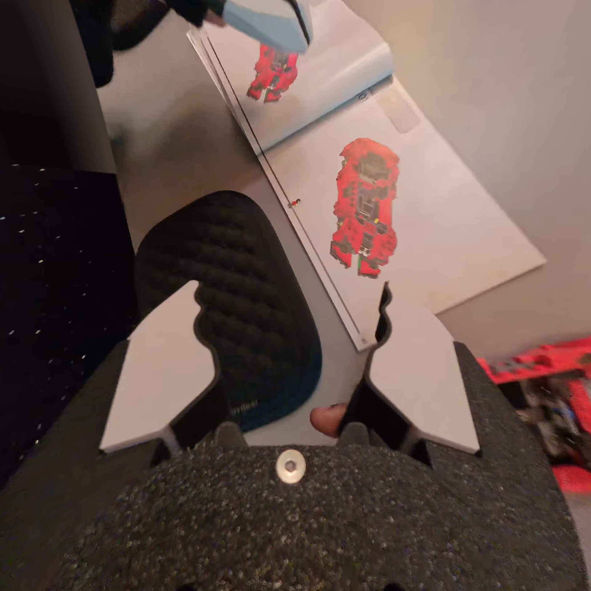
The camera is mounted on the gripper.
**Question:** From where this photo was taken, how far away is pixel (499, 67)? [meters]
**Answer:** 0.181 meters

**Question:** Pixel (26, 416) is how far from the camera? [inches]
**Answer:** 6.3 inches

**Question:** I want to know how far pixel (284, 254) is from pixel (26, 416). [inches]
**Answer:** 7.9 inches

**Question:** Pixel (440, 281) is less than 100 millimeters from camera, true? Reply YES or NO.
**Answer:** NO

